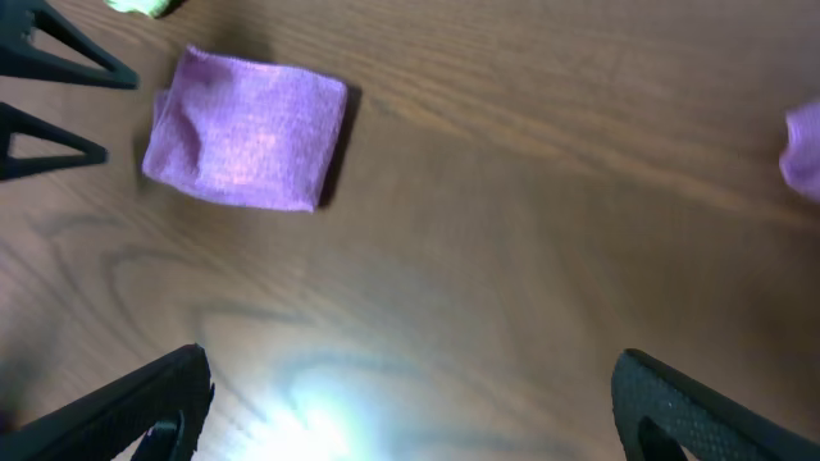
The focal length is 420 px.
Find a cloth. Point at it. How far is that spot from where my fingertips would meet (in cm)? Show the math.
Where the fingertips would meet: at (405, 381), depth ≈ 9.5 cm
Cloth: at (249, 114), depth ≈ 33.4 cm
Forward = object depth - fingertip depth = 33.4 - 9.5 = 23.9 cm
Right of the fingertips ≈ -12.7 cm
Down from the fingertips ≈ -12.7 cm
Distance = √(forward² + right² + down²) = √(23.9² + (-12.7)² + (-12.7)²) = 29.9 cm
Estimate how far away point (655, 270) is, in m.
0.267
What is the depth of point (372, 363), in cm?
28.8
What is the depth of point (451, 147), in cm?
32.9
